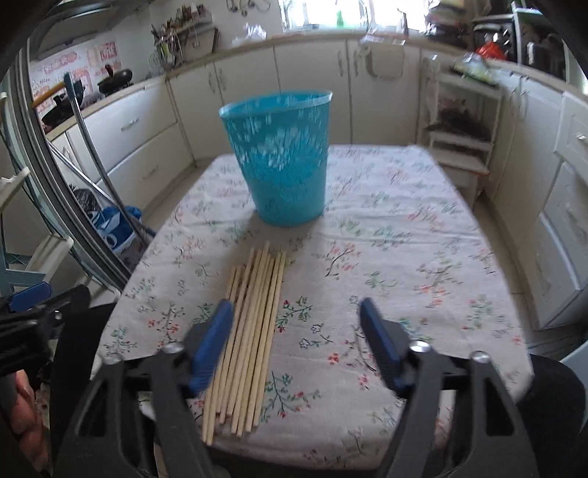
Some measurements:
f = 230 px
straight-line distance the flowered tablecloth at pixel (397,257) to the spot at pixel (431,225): 76 millimeters
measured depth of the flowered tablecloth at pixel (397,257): 232 millimeters
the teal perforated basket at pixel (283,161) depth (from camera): 220 millimeters
